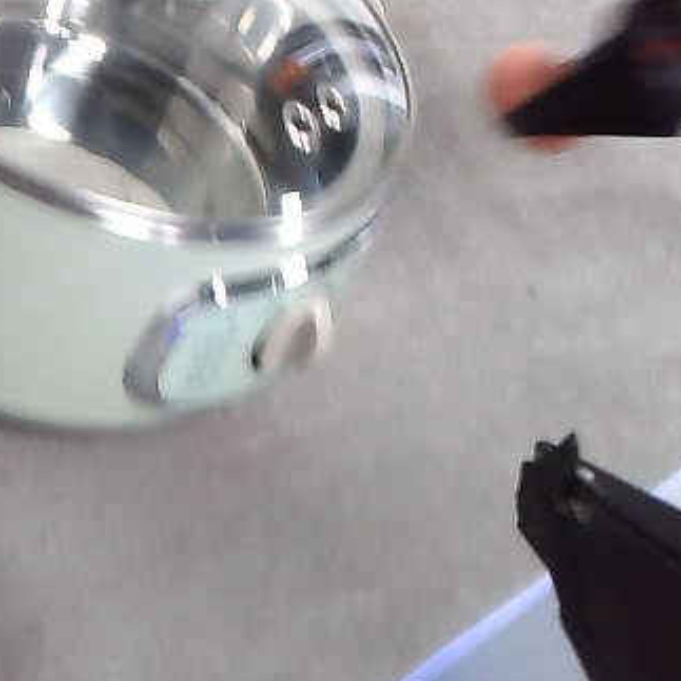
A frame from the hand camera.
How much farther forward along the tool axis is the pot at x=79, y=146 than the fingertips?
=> 0.352 metres.
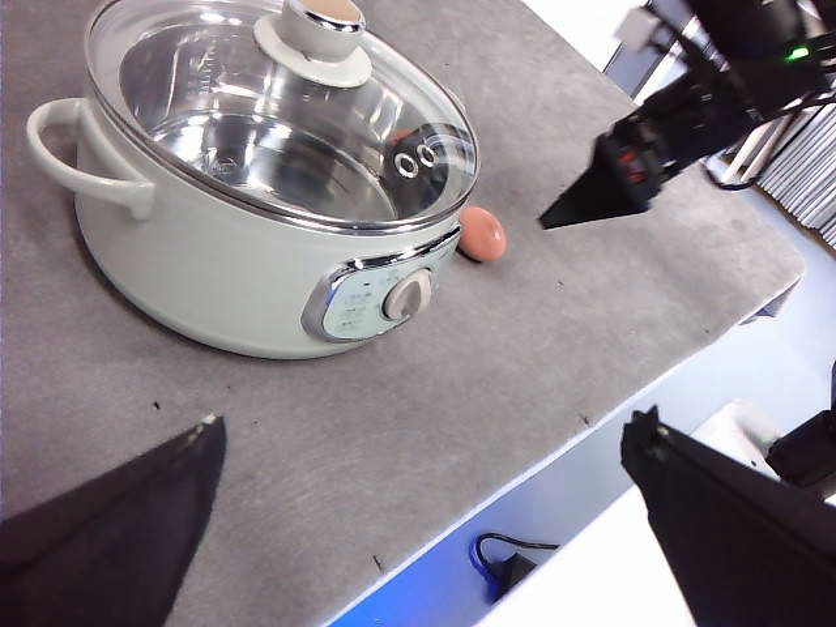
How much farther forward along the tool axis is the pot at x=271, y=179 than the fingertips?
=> 0.360 metres.
